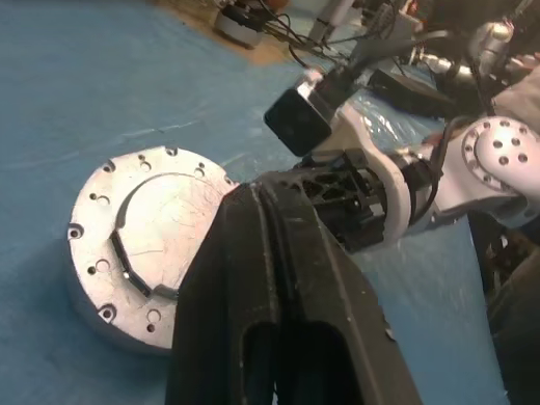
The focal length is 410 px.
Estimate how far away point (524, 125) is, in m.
0.260
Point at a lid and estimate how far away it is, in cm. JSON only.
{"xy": [157, 226], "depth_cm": 17.8}
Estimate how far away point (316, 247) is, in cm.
6.9
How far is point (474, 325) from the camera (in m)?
0.299
